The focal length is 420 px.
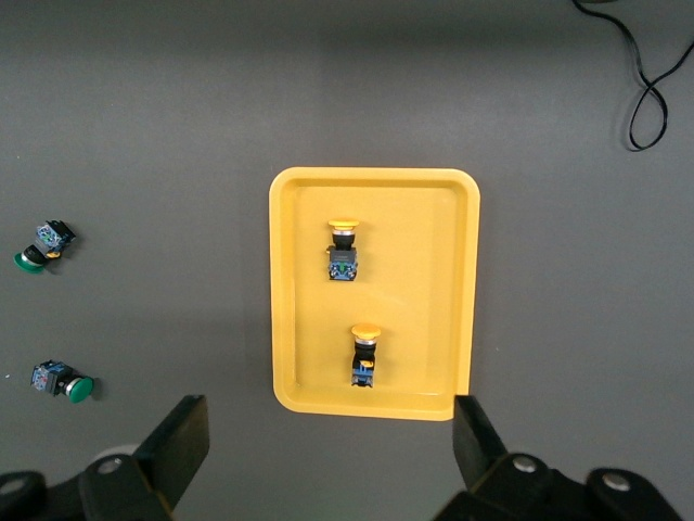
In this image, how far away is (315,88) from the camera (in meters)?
0.543

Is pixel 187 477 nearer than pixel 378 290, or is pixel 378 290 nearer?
pixel 187 477

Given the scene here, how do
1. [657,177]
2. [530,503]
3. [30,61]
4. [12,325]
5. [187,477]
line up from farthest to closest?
[12,325] → [30,61] → [657,177] → [187,477] → [530,503]

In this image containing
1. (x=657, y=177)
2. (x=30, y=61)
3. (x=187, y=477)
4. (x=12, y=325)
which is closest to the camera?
(x=187, y=477)

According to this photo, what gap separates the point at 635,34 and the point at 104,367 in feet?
2.793

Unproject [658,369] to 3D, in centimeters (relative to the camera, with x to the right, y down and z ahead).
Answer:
(41.0, 14.3, 55.2)

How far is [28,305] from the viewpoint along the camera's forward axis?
0.640 metres

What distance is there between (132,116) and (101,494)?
23.52 inches

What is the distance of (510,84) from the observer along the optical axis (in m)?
0.517

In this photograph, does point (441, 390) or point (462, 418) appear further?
point (441, 390)

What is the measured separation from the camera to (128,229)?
1.976 ft

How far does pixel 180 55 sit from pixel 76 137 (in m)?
0.192

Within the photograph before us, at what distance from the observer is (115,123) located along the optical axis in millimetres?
580

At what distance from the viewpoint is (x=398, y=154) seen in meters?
0.545

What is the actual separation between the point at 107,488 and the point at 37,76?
0.691 m

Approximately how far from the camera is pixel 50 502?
3.91 inches

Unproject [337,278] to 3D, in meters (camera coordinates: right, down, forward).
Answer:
(-0.016, 0.021, 0.548)

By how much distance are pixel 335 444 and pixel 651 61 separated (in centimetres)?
64.8

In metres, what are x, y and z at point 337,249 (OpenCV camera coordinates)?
(-0.016, -0.017, 0.545)

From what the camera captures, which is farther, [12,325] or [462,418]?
[12,325]

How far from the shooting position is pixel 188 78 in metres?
0.559

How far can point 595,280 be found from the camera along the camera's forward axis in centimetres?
54.2

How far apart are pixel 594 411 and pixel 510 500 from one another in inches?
23.21
